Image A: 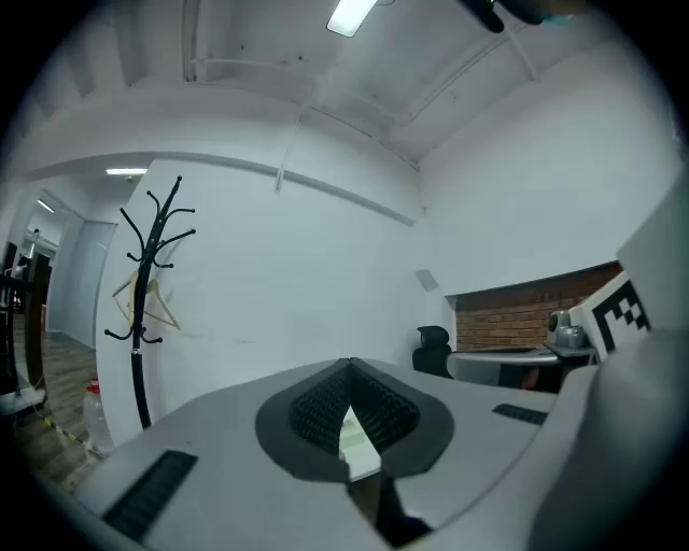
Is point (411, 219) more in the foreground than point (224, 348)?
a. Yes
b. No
b
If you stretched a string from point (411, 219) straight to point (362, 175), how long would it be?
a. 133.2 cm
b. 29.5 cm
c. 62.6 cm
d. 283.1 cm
c
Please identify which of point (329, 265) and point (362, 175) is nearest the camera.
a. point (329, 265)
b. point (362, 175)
a
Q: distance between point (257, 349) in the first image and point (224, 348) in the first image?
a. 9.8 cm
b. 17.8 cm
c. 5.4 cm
b
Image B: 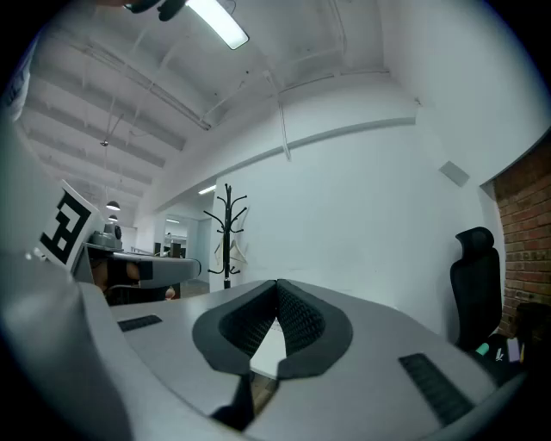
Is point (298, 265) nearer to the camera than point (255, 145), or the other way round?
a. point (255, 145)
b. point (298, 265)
b
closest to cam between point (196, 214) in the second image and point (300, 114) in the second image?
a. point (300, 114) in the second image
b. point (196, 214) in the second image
a
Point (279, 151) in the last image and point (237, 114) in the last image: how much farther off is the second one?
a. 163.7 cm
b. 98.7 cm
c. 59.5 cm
c
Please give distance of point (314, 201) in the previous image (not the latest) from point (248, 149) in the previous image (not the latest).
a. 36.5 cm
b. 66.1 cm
b
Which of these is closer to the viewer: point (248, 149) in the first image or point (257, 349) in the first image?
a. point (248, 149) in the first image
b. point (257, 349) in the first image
b
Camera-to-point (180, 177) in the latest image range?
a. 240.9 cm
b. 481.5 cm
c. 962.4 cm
a
